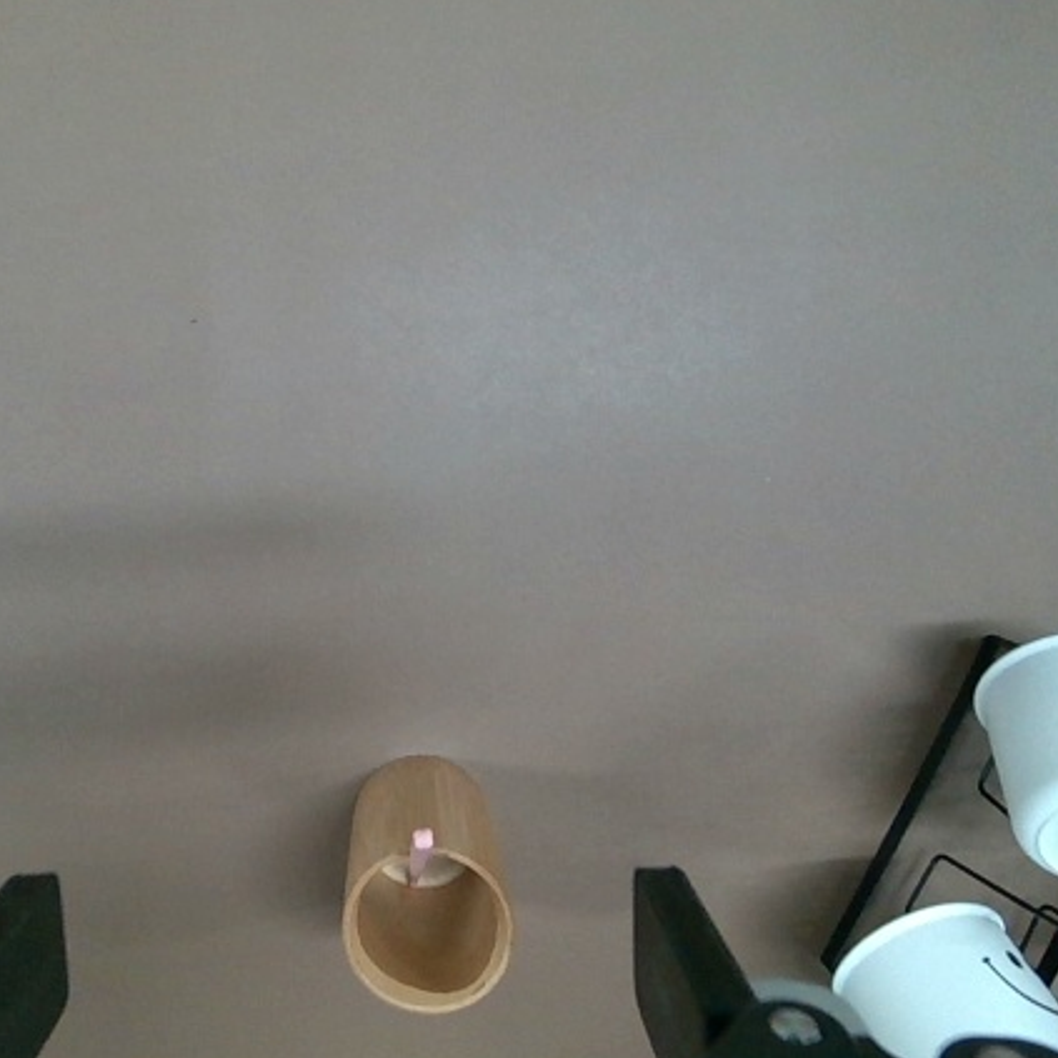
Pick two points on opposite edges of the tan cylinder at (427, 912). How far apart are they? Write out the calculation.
True size ≈ 13.7 cm
Edges: (427, 756), (427, 1011)
Apparent size = 1011 − 756 = 255 px
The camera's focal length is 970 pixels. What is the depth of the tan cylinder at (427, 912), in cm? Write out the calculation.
Distance from the camera = focal length × true size ÷ apparent size = 970 × 13.7 ÷ 255 = 52.1 cm
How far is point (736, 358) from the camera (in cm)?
53.8
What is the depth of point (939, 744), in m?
0.564
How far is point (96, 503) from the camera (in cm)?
54.0
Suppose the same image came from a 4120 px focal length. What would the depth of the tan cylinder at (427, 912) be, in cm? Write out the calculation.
Distance from the camera = focal length × true size ÷ apparent size = 4120 × 13.7 ÷ 255 = 221.3 cm
